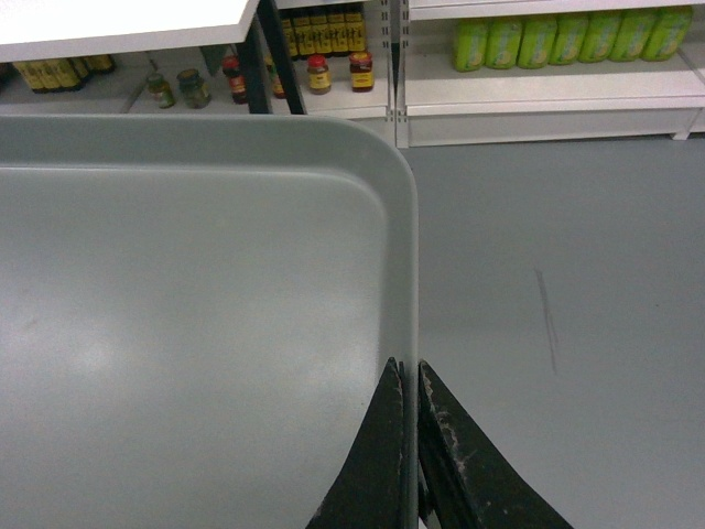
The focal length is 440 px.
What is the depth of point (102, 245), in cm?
13.3
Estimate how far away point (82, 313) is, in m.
0.120
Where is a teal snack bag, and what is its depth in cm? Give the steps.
Position in the image: (542, 27)
Endpoints: (522, 38), (552, 44)
Apparent size = sqrt((552 - 522)^2 + (44 - 38)^2) = 31 px
Physical size: about 9.5 cm
Depth = focal length * physical size / apparent size = 440 * 9.5 / 31 = 134.8 cm
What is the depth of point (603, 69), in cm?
140.6
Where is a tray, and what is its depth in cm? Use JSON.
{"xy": [209, 272], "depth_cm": 12.6}
